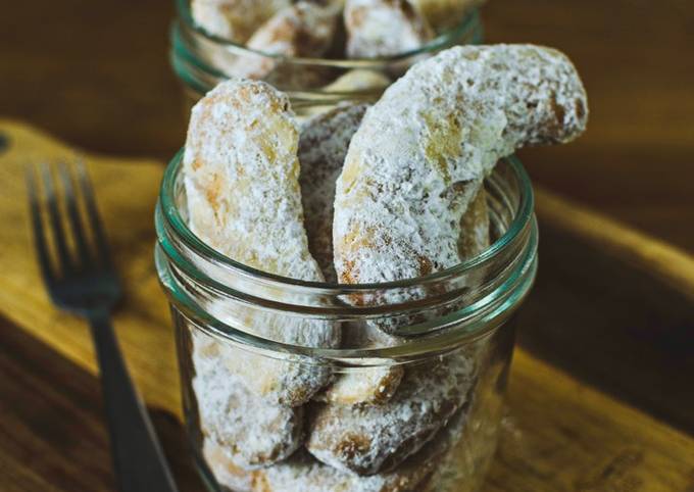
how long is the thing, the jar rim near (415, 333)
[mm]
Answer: Looks like 70 mm.
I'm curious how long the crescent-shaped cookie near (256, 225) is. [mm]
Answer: Roughly 63 mm.
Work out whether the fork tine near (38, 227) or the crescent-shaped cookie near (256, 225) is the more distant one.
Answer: I think the fork tine.
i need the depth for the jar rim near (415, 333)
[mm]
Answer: The jar rim near (415, 333) sits about 278 mm away.
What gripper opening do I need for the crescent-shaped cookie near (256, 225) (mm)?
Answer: My estimate is 20 mm.
